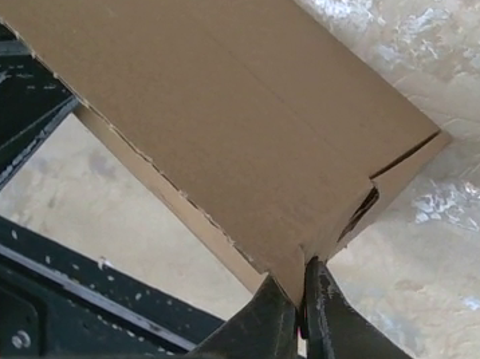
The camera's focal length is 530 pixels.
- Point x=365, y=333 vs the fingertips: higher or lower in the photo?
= Lower.
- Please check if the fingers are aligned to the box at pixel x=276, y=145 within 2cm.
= No.
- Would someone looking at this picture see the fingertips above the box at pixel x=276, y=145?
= No.
